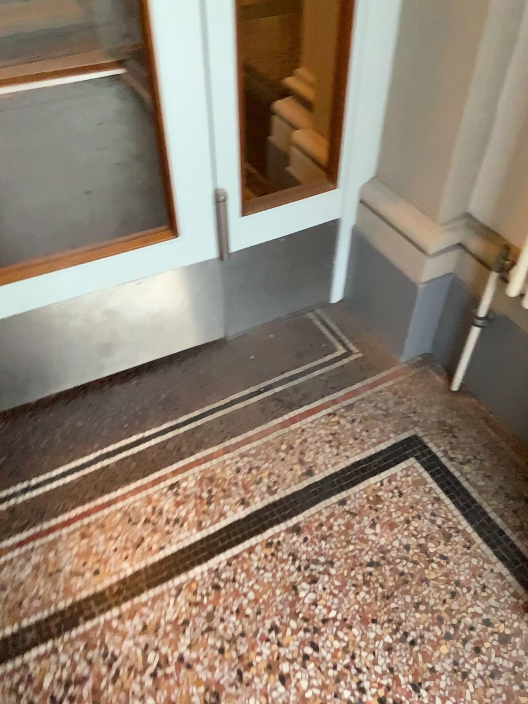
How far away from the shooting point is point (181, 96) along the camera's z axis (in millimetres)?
1229

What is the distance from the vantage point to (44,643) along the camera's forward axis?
119 cm

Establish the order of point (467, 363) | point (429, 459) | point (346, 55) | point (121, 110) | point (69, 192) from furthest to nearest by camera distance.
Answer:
point (121, 110) → point (69, 192) → point (467, 363) → point (429, 459) → point (346, 55)

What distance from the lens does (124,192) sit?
2.38 meters

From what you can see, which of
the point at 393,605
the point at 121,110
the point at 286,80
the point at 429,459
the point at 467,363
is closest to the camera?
the point at 393,605

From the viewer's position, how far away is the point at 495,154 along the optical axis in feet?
4.45

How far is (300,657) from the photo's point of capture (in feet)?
3.83

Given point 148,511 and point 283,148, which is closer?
point 148,511

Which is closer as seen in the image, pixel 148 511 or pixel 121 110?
pixel 148 511

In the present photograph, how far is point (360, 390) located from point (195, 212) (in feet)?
2.19

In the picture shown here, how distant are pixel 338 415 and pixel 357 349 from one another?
0.26m

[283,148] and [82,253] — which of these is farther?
[283,148]

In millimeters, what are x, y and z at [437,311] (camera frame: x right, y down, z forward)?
(487, -94, 1629)

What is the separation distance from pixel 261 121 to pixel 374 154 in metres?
0.73

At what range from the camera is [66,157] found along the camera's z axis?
103 inches

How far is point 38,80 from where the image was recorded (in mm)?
3230

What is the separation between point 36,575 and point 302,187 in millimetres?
1167

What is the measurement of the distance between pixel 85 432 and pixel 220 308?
507 millimetres

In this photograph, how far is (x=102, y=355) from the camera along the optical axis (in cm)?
162

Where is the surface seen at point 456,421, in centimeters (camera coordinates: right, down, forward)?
(52, 20, 157)

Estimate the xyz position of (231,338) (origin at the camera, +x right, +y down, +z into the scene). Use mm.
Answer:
(-97, -19, 1775)

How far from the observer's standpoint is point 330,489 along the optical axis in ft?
4.70

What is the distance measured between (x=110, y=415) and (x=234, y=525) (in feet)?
1.56
